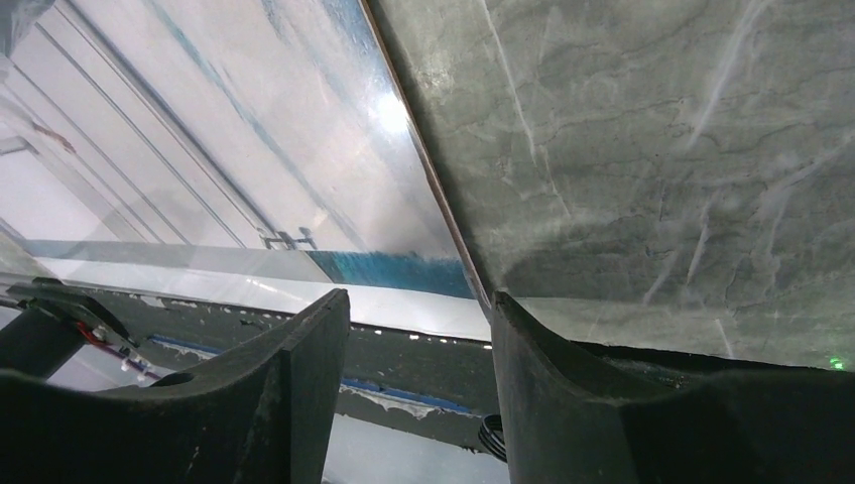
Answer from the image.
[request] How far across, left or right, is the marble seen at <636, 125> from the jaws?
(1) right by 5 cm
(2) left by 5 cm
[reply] 1
